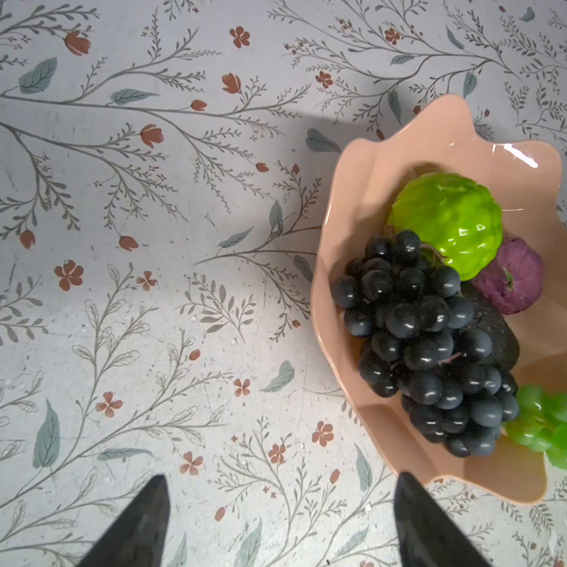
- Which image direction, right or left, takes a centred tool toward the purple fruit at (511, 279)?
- right
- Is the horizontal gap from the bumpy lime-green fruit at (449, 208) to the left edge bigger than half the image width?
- yes
